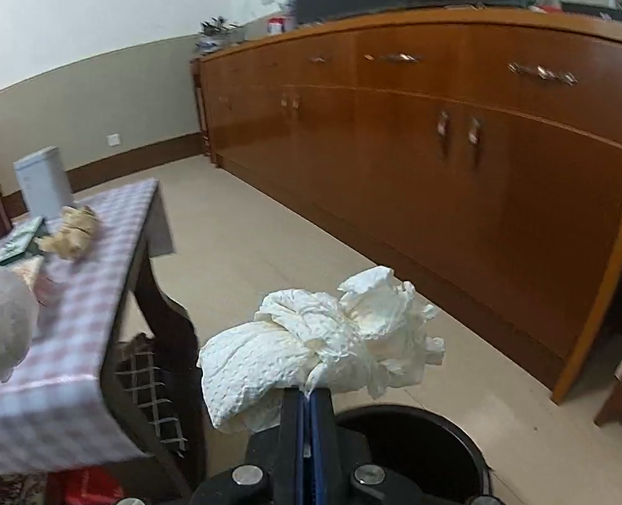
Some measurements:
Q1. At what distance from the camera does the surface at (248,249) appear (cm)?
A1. 135.5 centimeters

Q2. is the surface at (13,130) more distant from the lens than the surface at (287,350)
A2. Yes

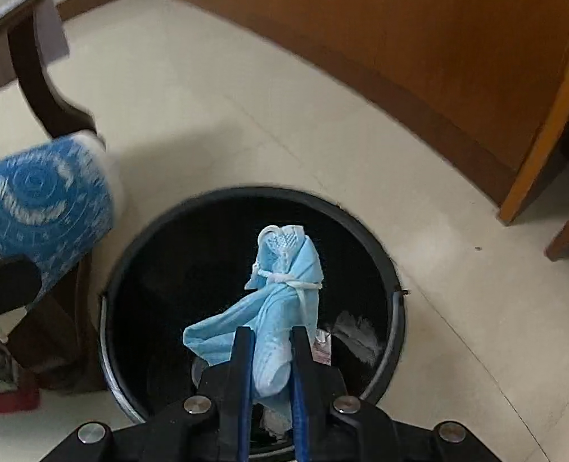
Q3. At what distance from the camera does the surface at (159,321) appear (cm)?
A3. 32.8 centimeters

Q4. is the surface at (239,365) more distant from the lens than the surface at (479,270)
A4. No

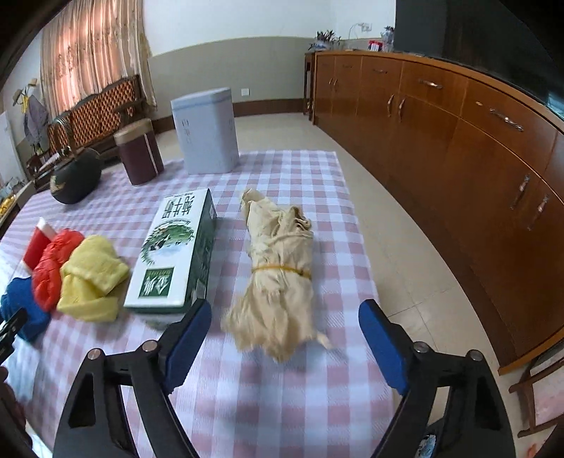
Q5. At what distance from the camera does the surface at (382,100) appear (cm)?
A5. 86.9 centimeters

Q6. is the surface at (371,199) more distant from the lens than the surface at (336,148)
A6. No

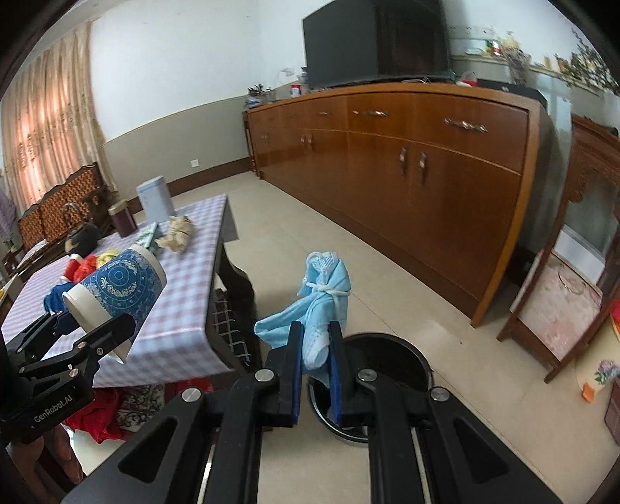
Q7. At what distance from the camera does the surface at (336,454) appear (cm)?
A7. 46.1 centimeters

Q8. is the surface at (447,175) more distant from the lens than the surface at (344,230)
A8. No

